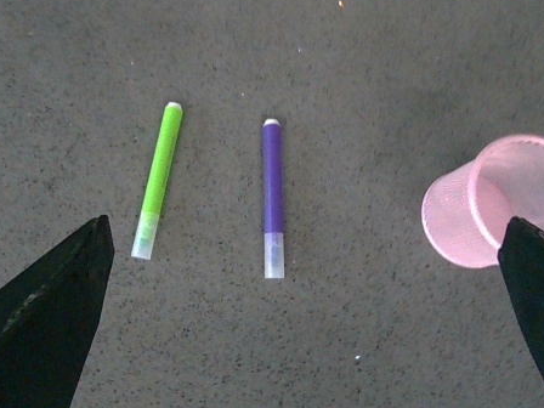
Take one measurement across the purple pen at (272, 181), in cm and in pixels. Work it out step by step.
Actual span ≈ 12.9 cm
Endpoints: (272, 119), (274, 277)
Span in pixels = √((274 - 272)² + (277 - 119)²) = 158 px
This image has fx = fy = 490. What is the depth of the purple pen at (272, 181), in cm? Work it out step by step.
Depth = focal length × actual span / span in pixels = 490 × 12.9 / 158 = 40.0 cm
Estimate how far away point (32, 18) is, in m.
0.446
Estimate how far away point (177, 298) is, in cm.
37.1
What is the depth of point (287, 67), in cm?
44.6
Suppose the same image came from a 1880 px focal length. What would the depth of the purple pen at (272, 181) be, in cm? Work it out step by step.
Depth = focal length × actual span / span in pixels = 1880 × 12.9 / 158 = 153.5 cm
